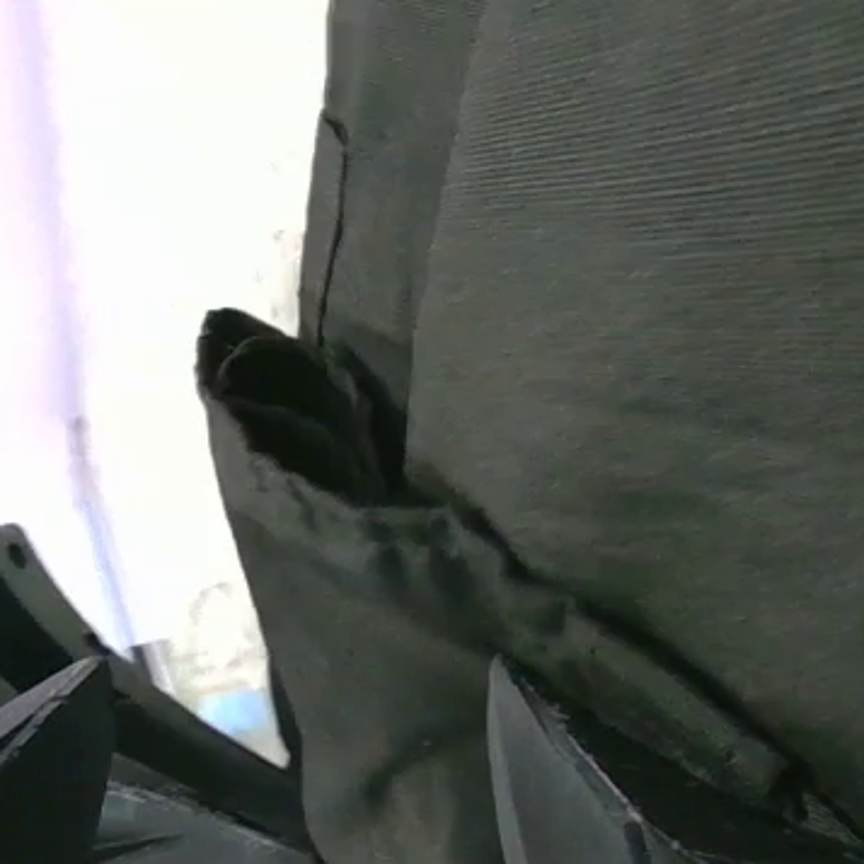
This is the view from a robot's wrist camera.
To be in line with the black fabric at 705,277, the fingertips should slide 4.2 cm right.
